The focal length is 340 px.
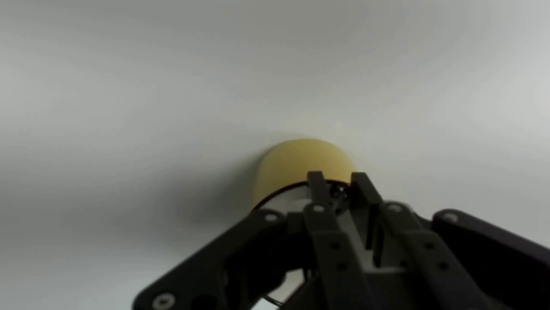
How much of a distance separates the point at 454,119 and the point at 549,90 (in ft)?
0.230

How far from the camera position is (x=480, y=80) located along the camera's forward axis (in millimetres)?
245

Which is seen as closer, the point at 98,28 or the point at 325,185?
the point at 325,185

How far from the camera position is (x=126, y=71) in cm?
24.0

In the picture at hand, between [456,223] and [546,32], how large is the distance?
202 mm

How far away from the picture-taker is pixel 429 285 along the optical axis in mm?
81

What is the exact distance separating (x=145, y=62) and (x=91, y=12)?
44 mm

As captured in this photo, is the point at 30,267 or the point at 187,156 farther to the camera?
the point at 30,267

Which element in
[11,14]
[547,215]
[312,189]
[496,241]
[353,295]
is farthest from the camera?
[547,215]

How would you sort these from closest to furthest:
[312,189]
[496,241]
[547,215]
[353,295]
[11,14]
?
[353,295], [496,241], [312,189], [11,14], [547,215]

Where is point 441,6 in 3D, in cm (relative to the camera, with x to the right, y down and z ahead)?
(11.1, -9.9, 22.4)

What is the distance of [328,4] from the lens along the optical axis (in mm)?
223

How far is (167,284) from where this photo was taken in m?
0.089

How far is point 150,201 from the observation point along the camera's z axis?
28.4cm

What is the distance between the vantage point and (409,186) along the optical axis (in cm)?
28.0

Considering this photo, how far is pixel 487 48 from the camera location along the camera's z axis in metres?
0.235

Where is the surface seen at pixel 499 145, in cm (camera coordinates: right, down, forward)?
(17.8, -0.7, 26.6)

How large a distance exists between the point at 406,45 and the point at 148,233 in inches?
10.12

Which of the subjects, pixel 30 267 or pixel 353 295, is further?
pixel 30 267

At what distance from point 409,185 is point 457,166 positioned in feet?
0.133

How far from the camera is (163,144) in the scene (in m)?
0.263

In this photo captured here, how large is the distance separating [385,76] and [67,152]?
24.9 cm

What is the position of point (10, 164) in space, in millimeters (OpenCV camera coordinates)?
(-209, 7, 269)
